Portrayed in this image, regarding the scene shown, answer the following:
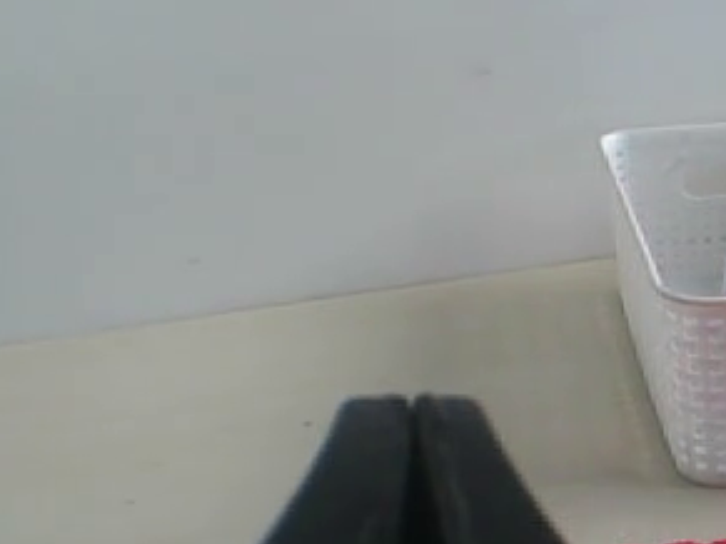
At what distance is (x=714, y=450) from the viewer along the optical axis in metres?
0.45

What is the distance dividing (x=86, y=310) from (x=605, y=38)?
0.965 ft

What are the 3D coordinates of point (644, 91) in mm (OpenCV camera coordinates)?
(141, -90, 604)

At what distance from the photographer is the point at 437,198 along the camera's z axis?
2.037ft

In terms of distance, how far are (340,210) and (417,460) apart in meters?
0.52

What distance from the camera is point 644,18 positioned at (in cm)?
58.7

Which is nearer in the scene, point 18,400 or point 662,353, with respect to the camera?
point 662,353

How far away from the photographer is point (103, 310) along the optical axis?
2.081ft

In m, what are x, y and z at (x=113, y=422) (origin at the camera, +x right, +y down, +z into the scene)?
(-0.109, 0.065, 0.552)

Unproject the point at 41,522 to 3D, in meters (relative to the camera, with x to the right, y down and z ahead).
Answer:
(-0.123, 0.095, 0.490)

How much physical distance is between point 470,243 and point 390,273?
0.04 metres

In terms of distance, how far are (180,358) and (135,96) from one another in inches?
5.00

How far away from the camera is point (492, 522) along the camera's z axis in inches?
3.63

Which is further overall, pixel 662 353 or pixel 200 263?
pixel 200 263

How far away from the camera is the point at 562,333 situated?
0.57m

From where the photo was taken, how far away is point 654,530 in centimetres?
43.6

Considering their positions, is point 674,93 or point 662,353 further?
point 674,93

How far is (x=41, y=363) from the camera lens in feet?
2.01

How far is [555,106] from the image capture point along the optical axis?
1.981 feet

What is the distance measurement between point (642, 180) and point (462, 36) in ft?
0.36

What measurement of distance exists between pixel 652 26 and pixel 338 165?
17.0 cm
